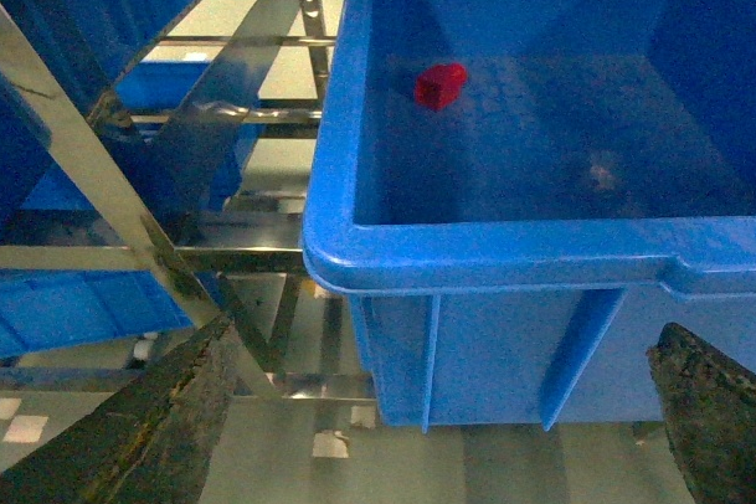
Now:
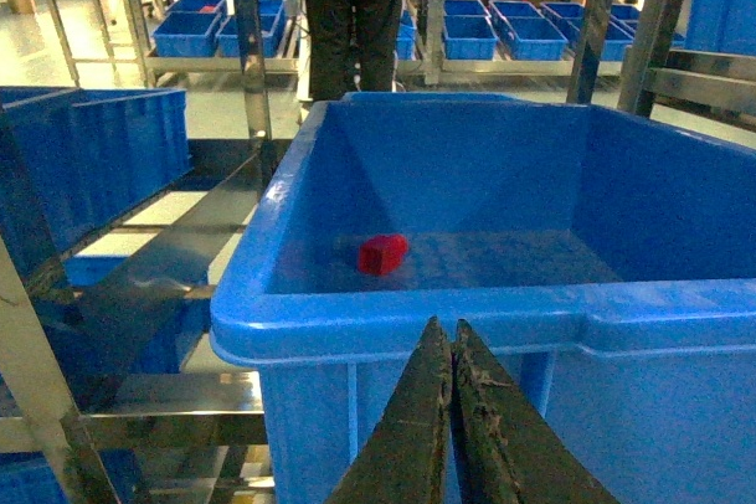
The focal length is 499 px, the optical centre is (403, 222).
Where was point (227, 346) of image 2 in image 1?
[324, 277]
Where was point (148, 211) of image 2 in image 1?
[190, 17]
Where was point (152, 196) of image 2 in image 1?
[192, 2]
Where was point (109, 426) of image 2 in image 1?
[199, 257]
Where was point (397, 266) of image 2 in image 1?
[455, 99]
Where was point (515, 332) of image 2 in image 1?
[601, 273]
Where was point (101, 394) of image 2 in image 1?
[187, 229]
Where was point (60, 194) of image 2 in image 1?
[101, 14]
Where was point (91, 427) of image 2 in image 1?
[184, 257]
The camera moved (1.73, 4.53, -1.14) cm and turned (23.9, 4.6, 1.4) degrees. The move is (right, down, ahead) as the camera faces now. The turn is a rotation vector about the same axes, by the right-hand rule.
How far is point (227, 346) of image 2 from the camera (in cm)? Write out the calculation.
Match in image 1: (324, 277)
Lens distortion: small
Corrected for the turn = (324, 277) rotated by (-23.9, -4.6, -1.4) degrees = (271, 519)
Parallax in y = 519 − 346 = 173 px
Pixels from centre = 519 − 222 = 297 px
Depth = (focal length × move down − pixels from centre × move ahead) ÷ parallax = (499 × 4.53 − 297 × (-1.14)) ÷ 173 = (2260.47 − (-338.58)) ÷ 173 = 2599.05 ÷ 173 = 15.0 cm
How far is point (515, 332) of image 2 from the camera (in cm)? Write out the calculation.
Match in image 1: (601, 273)
Lens distortion: small
Corrected for the turn = (601, 273) rotated by (-23.9, -4.6, -1.4) degrees = (584, 496)
Parallax in y = 496 − 332 = 164 px
Pixels from centre = 496 − 222 = 274 px
Depth = (focal length × move down − pixels from centre × move ahead) ÷ parallax = (499 × 4.53 − 274 × (-1.14)) ÷ 164 = (2260.47 − (-312.36)) ÷ 164 = 2572.83 ÷ 164 = 15.7 cm
